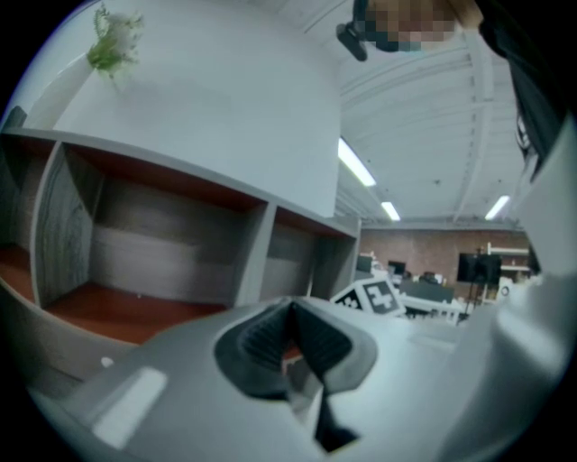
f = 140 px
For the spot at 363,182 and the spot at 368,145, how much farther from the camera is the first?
around 1.0 feet
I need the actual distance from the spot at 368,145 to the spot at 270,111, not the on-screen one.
around 6.6 feet
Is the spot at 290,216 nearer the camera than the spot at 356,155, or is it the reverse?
the spot at 290,216
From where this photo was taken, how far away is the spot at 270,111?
around 1.1 feet
